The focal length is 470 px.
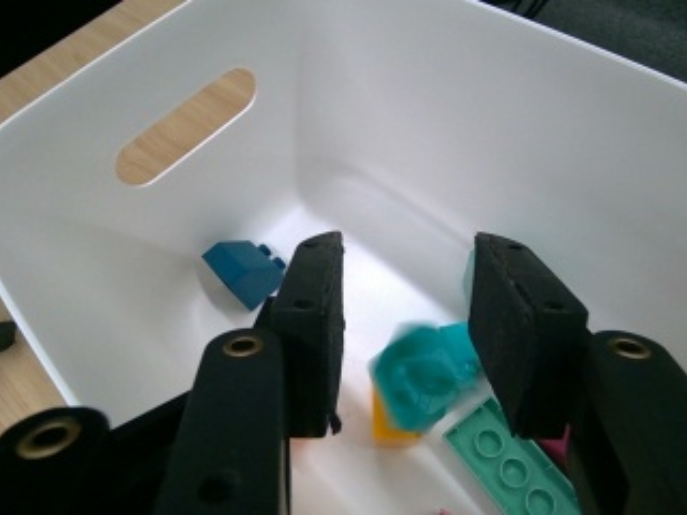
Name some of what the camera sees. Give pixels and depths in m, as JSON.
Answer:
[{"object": "mint brick", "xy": [501, 455], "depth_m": 0.208}, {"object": "dark blue block", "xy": [243, 267], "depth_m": 0.261}, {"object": "blurred teal block", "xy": [426, 372], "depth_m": 0.205}]

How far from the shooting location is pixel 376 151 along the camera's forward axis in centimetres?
28.6

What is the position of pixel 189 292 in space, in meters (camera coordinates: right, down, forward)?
(-0.090, 0.021, 0.281)

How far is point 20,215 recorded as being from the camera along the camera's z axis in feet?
0.607

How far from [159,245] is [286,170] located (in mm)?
89

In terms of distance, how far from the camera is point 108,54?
190 mm

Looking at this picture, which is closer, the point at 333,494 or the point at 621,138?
the point at 621,138

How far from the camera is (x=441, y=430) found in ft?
0.759

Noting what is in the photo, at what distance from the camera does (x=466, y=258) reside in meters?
0.272

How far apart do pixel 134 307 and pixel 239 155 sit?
3.84 inches

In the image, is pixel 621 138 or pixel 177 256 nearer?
pixel 621 138

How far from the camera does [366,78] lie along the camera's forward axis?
0.244 m

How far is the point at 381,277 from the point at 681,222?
0.156 metres

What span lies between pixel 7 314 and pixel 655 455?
1.239 feet

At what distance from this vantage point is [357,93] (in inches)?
10.07

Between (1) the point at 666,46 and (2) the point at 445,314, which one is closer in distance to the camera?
(2) the point at 445,314

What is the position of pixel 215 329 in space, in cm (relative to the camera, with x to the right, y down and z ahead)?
(-7.5, 4.3, 28.2)

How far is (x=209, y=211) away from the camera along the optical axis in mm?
271
